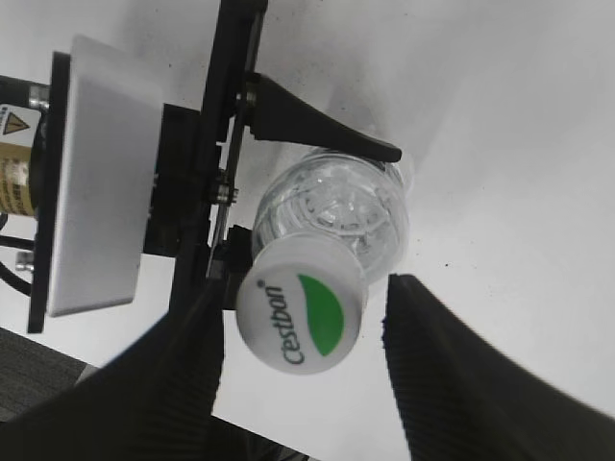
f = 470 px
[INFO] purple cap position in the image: Not in the image.
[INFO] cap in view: Yes.
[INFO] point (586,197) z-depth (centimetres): 25.3
